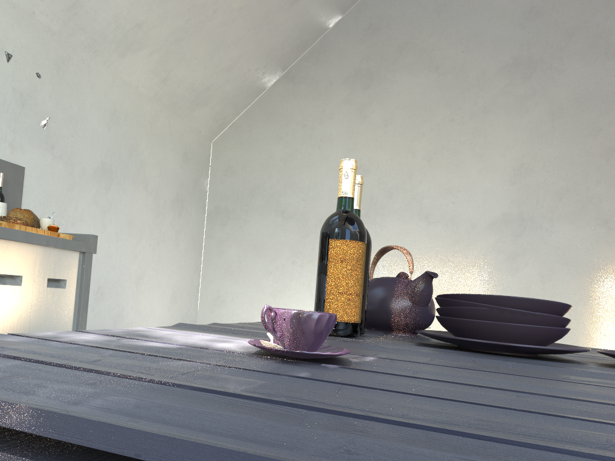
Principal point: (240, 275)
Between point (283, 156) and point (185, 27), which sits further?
point (283, 156)

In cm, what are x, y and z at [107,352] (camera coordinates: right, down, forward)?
(-13, 7, 50)

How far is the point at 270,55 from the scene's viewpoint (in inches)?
186

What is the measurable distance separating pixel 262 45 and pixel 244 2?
0.57 m

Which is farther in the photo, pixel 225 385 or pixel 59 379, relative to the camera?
pixel 225 385

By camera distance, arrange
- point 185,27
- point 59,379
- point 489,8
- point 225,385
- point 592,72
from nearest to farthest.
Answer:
1. point 59,379
2. point 225,385
3. point 185,27
4. point 592,72
5. point 489,8

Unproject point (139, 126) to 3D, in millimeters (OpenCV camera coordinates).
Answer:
(-797, -1171, 4127)

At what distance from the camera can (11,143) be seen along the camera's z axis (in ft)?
9.74

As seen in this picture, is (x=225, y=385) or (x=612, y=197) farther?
(x=612, y=197)

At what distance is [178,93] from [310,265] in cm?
189

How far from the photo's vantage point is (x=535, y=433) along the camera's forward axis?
1.04ft

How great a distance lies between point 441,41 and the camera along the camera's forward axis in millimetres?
4551

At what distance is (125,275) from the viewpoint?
407 cm

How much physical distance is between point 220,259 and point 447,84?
2586 mm

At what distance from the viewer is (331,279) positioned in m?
0.98

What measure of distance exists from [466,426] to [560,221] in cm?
451

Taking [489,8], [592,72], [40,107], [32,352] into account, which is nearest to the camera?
[32,352]

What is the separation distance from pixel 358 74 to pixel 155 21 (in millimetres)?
2038

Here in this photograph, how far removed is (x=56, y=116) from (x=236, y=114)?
2.27 metres

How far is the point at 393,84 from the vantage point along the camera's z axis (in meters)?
4.68

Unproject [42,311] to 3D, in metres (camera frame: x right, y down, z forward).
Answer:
(-0.96, 0.18, 2.52)

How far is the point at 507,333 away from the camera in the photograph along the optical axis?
2.94 ft

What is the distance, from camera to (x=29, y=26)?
9.98ft
